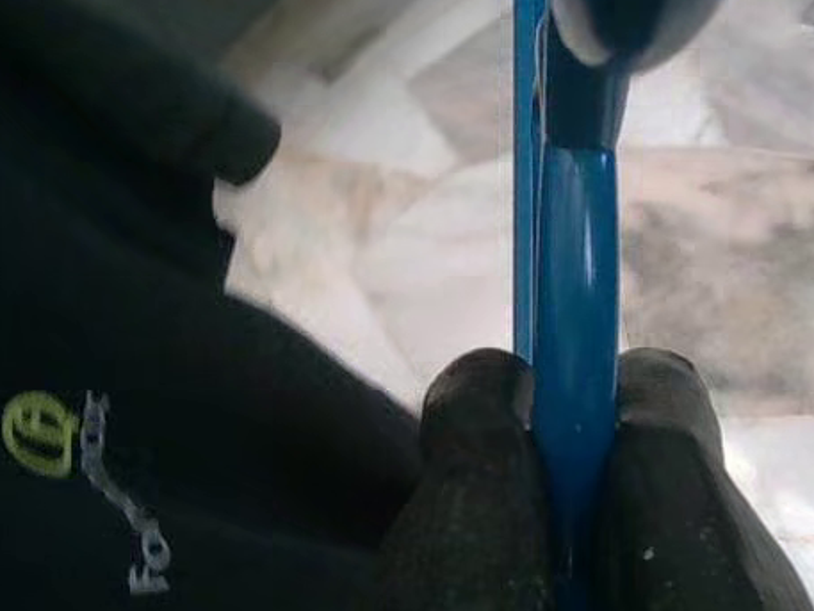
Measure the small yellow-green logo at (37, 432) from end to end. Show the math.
Actual size ≈ 2.4 cm
Edge pixels: (32, 472), (44, 392)
Size in the image = √((44 − 32)² + (472 − 392)²) = 81 px
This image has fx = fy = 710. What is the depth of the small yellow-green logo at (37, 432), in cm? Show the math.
Distance from the camera = focal length × actual size / size in the image = 710 × 2.4 / 81 = 21.0 cm
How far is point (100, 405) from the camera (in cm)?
22.7
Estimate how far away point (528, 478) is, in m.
0.07
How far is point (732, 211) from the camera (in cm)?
80.5
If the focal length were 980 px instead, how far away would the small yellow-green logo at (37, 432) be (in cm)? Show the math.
Distance from the camera = focal length × actual size / size in the image = 980 × 2.4 / 81 = 29.0 cm
